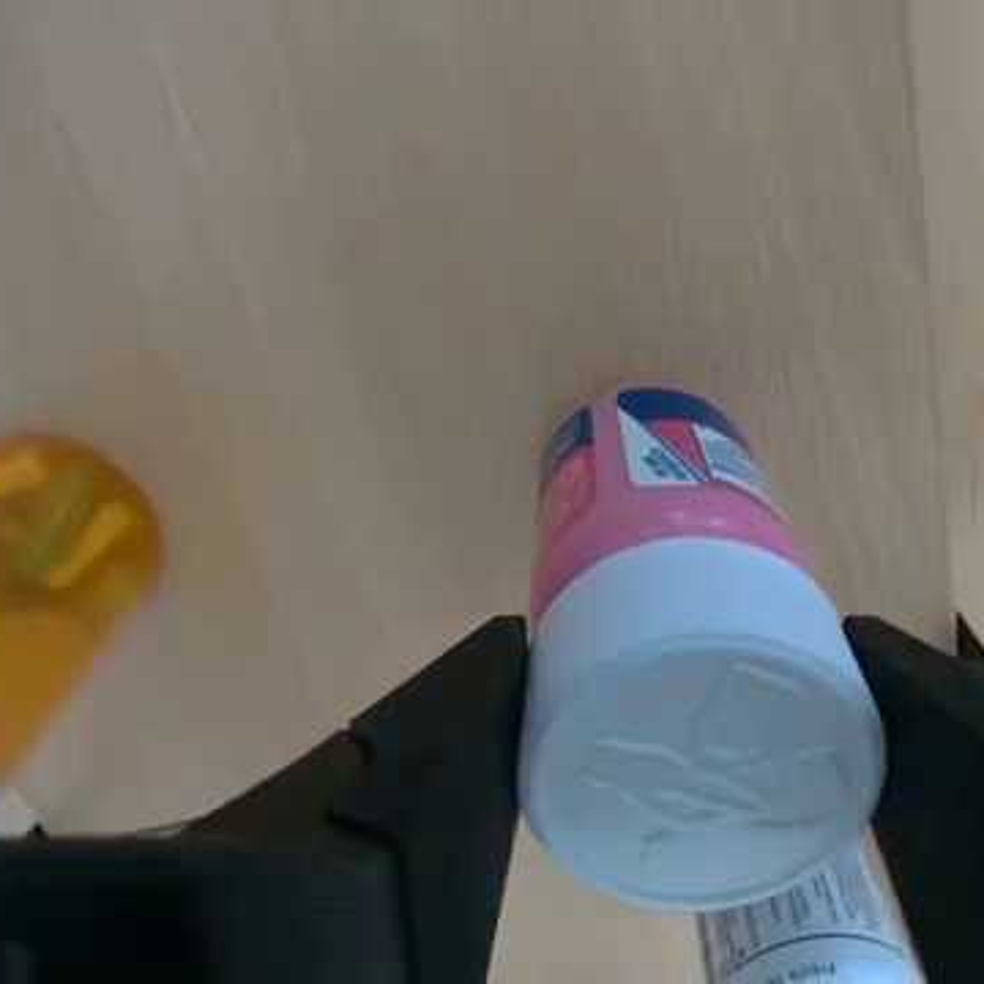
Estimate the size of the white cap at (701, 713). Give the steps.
True size: about 3.9 cm
Endpoints: (701, 539), (701, 908)
Size in pixels = 908 - 539 = 369 px
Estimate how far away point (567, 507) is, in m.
0.116
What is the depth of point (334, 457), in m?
0.158
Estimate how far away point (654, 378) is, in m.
0.155
